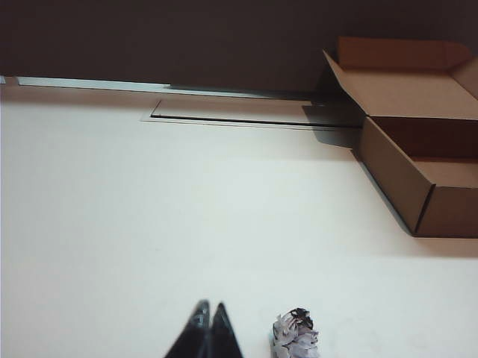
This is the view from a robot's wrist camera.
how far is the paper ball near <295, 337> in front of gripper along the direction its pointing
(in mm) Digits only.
86

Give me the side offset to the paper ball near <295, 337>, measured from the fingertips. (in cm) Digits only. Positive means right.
+4.2

